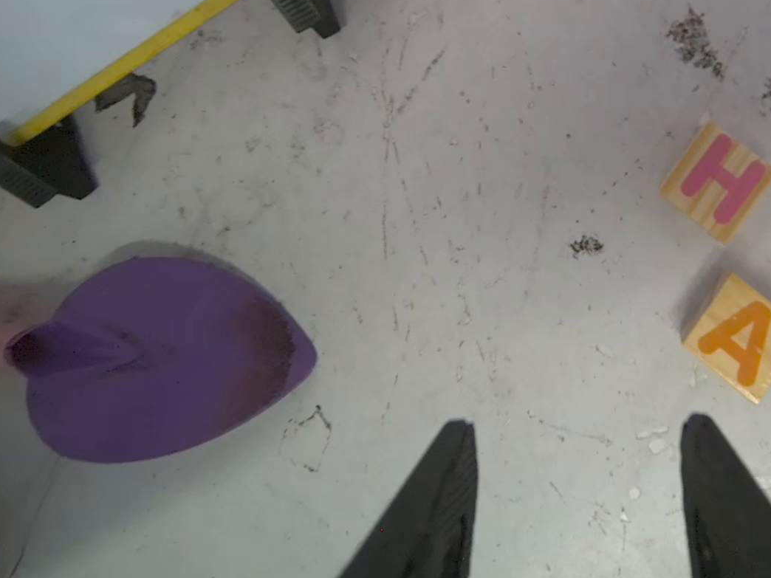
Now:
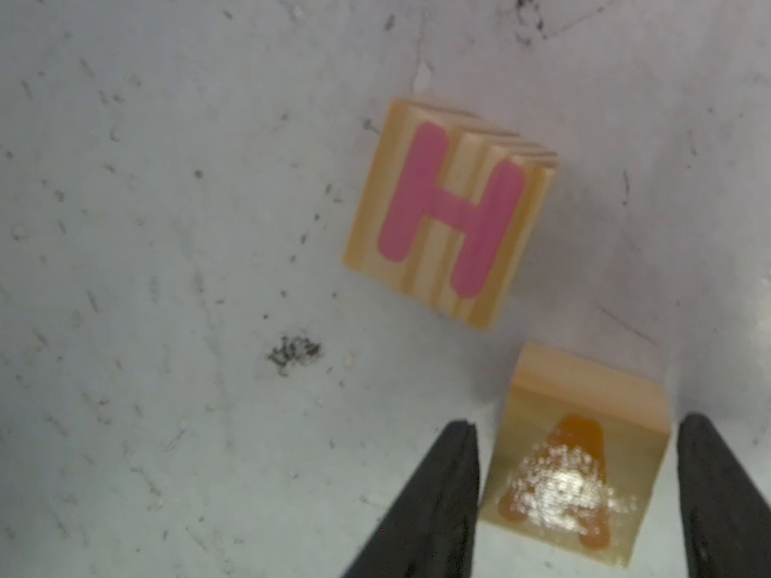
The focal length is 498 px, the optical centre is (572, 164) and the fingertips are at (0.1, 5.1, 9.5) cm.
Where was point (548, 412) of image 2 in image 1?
[746, 296]
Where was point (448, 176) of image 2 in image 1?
[727, 161]
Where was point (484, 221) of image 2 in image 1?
[739, 187]
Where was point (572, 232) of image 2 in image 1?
[766, 215]
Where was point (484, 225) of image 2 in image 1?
[738, 189]
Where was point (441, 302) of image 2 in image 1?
[705, 223]
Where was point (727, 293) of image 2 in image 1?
out of view
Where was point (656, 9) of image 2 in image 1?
out of view
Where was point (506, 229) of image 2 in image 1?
[750, 194]
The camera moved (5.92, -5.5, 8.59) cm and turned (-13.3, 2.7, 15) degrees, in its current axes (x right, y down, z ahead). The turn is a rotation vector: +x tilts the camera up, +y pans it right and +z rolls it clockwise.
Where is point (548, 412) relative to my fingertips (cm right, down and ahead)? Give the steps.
In image 1: (746, 296)
Lens distortion: small
Corrected for the turn = (746, 296) rotated by (13.3, -2.7, -15) degrees = (729, 133)
Disparity in y = 133 - 412 = -279 px
Pixels from centre = 133 - 164 = -31 px
Depth = (focal length × move down - pixels from centre × move ahead) / disparity = (498 × (-5.5) - (-31) × 8.59) / (-279) = (-2739 - (-266.29)) / (-279) = -2472.71 / (-279) = 8.9 cm
Right of the camera ≈ -0.4 cm
Down from the camera ≈ 4.1 cm
Offset = (right, down, depth) - fingertips = (-0.4, 4.1, 8.9) - (0.1, 5.1, 9.5) = (-0.5, -1.0, -0.6) cm
Between the fingers? maybe
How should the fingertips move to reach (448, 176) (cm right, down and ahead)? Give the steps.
In image 1: (727, 161)
Lens distortion: small
Corrected for the turn = (727, 161) rotated by (13.3, -2.7, -15) degrees = (686, 7)
Disparity in x = 686 - 448 = 238 px
Pixels from centre = 686 - 572 = 114 px
Depth = (focal length × move right - pixels from centre × move ahead) / disparity = (498 × 5.92 - 114 × 8.59) / 238 = (2948.16 - 979.26) / 238 = 1968.9 / 238 = 8.3 cm
Right of the camera = (x - centre x) × depth / focal length = (448 - 572) × 8.3 / 498 = -2.1 cm
Down from the camera = (y - centre y) × depth / focal length = (176 - 164) × 8.3 / 498 = 0.2 cm
Offset = (right, down, depth) - fingertips = (-2.1, 0.2, 8.3) - (0.1, 5.1, 9.5) = (-2.2, -4.9, -1.2) cm
Between the fingers? no
